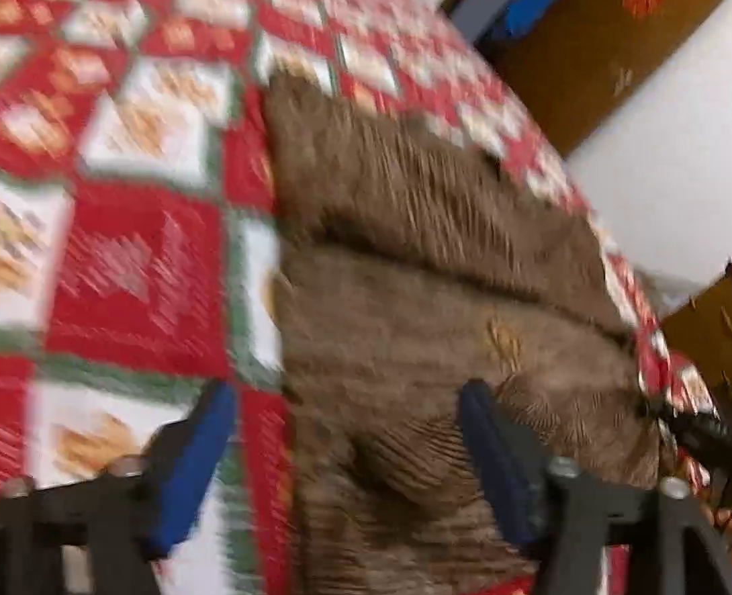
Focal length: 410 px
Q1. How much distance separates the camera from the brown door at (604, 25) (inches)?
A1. 68.8 inches

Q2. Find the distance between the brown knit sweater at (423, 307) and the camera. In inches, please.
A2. 9.8 inches

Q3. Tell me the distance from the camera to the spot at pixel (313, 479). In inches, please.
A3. 6.1 inches

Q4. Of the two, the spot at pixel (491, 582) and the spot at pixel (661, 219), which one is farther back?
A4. The spot at pixel (661, 219)

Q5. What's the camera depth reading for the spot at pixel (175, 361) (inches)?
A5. 6.0 inches

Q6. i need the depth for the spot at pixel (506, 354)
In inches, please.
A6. 10.7 inches

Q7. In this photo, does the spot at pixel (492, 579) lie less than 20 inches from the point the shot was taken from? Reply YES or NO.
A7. YES

